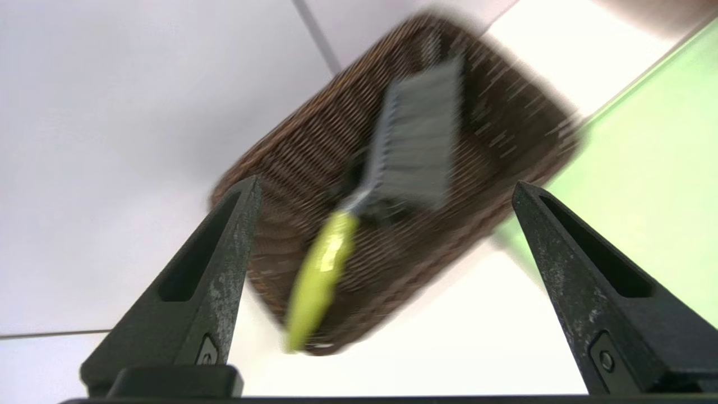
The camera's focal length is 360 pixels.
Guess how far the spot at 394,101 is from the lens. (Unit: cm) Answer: 35.4cm
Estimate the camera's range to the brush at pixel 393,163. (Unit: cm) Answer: 32.6cm
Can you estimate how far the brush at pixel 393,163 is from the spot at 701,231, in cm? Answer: 28.5cm
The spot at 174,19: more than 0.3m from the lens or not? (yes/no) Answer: no
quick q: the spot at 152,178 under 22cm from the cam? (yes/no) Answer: no
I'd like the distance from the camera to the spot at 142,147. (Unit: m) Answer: 0.282m
